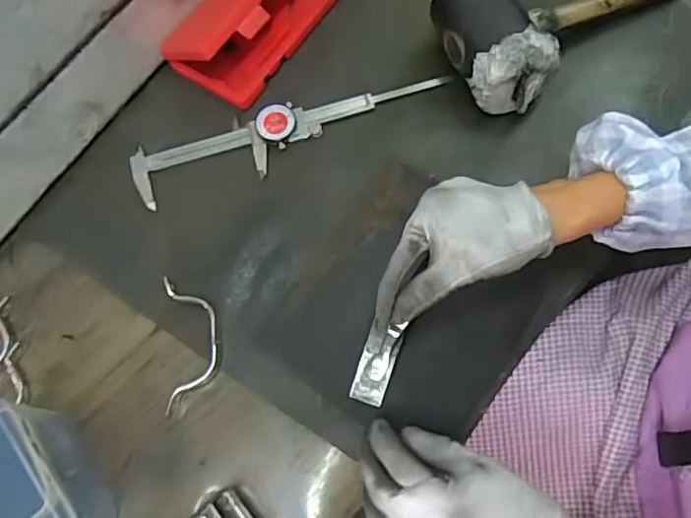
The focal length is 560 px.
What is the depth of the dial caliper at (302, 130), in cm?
51.4
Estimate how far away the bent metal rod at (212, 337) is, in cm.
45.7
